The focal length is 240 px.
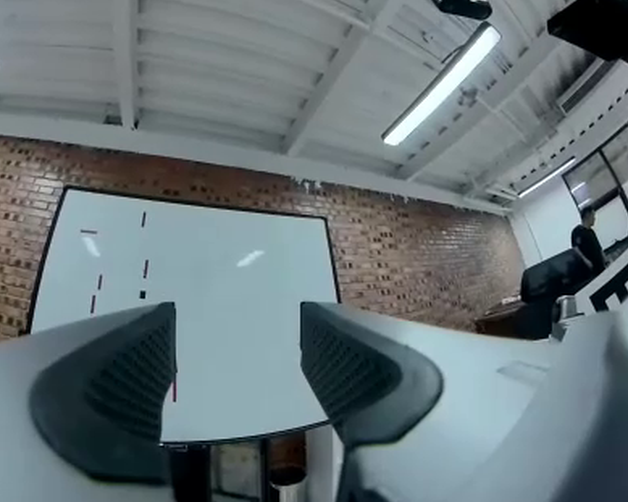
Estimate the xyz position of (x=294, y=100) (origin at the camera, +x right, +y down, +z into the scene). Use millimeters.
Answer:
(-113, -1304, 1884)

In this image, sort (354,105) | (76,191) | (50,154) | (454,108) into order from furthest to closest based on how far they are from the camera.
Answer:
(454,108) > (354,105) > (50,154) > (76,191)

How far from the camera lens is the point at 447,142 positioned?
278.6cm

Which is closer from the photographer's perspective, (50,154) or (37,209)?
(37,209)

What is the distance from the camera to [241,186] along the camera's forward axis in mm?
1886

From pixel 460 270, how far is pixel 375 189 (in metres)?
1.606

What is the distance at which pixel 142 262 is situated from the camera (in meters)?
0.740

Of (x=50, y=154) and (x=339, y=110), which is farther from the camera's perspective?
(x=339, y=110)

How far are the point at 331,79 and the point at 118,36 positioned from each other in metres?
1.556

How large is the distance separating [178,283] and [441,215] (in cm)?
355.8

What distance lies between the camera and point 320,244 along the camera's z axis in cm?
118.9

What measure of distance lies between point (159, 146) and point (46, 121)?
1.078 m

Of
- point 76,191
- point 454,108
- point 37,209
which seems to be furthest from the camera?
point 454,108

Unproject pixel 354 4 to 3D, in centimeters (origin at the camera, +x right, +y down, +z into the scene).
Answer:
(39.9, -158.4, 115.1)

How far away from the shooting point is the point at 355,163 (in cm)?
299.5

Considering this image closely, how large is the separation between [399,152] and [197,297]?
9.815 feet

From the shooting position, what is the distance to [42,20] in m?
0.450

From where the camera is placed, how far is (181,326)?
2.511 ft

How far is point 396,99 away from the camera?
6.869ft

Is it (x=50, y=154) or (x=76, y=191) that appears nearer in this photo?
(x=76, y=191)

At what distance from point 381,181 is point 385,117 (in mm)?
828

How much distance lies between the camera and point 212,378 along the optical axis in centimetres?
77.8

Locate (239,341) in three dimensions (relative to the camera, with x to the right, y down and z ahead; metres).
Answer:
(-0.253, 0.337, 0.866)
